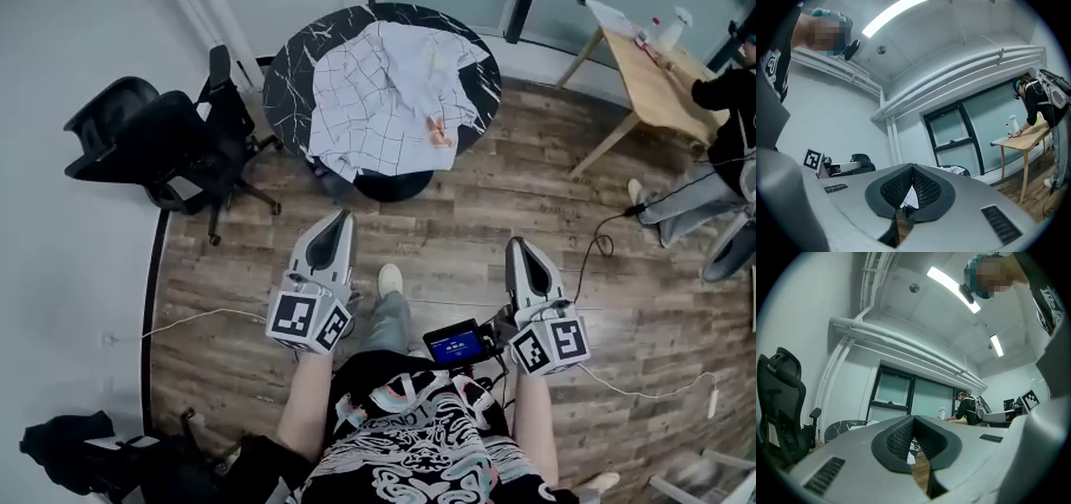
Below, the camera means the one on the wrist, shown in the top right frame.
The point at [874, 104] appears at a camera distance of 198 cm.
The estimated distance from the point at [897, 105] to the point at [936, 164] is 153 cm.
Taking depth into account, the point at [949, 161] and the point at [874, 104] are 248 cm apart.
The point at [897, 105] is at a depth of 150 cm.
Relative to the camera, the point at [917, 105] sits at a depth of 166 cm.
